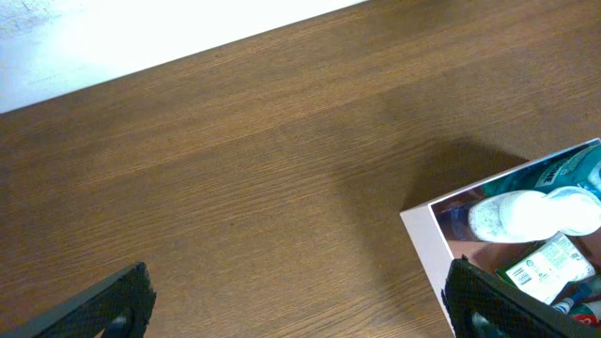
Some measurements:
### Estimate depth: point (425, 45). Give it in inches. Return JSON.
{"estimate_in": 17.3}

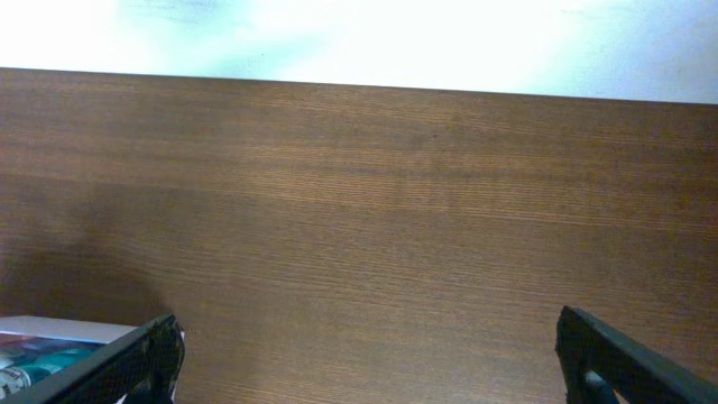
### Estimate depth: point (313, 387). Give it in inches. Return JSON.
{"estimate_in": 14.5}

